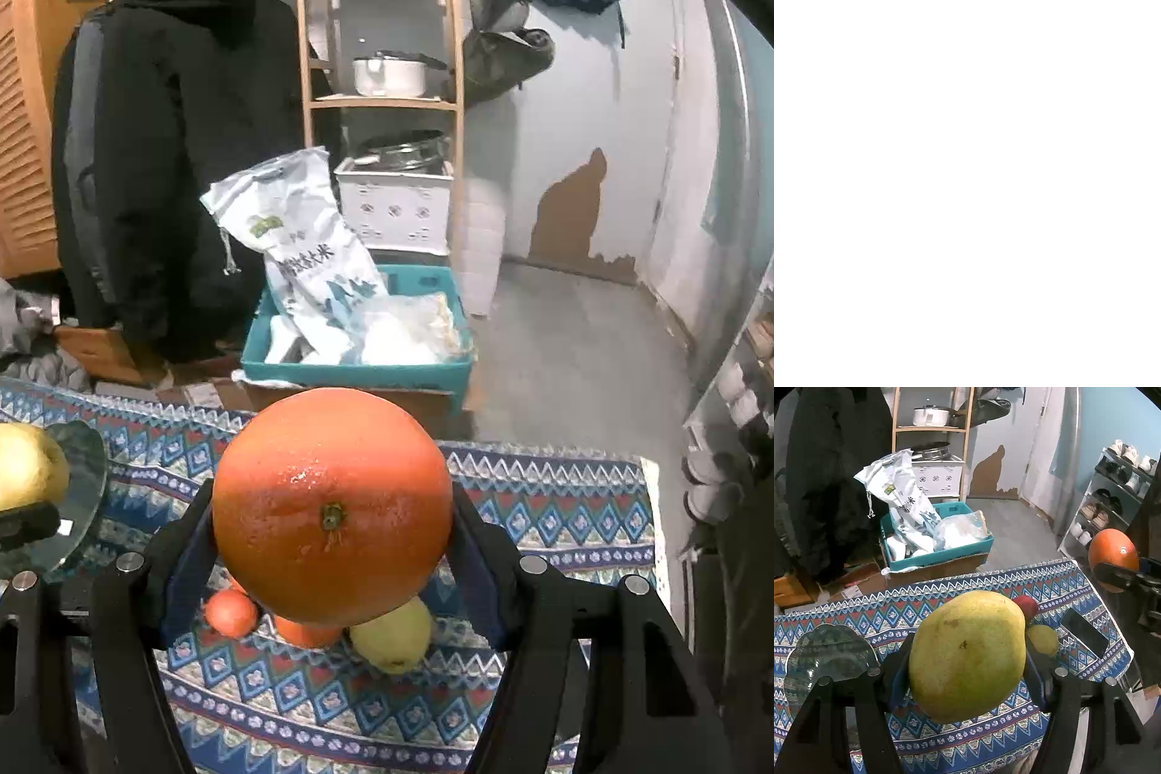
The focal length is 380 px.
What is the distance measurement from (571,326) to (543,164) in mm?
640

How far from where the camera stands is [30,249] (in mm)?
619

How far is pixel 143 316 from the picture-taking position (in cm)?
59.9

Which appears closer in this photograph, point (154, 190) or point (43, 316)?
point (154, 190)

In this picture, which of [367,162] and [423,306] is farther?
[367,162]

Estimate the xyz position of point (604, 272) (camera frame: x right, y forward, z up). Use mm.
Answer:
(1009, 1502, 515)

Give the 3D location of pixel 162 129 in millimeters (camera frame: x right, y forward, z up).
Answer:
(-339, 431, 417)

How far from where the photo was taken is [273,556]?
0.076 m

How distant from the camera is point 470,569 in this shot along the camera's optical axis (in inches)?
3.32

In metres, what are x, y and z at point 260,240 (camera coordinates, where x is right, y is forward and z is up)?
(-0.181, 0.518, 0.218)

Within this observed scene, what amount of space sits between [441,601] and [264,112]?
77.5 cm

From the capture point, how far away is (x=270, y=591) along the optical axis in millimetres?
78

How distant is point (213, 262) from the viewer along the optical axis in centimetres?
63.0

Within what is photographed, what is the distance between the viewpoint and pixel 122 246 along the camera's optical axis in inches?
19.48

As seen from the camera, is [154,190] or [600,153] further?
[600,153]

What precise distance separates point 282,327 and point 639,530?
61.6 cm

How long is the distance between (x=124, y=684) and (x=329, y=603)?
1.95 inches

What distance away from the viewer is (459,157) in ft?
2.013

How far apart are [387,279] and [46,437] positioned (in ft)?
2.166

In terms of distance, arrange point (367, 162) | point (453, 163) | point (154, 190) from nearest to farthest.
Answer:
point (154, 190)
point (453, 163)
point (367, 162)

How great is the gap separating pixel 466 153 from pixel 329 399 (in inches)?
39.64

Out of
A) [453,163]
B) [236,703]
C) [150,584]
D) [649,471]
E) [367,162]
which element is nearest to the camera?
[150,584]

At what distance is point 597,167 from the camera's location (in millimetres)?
1190
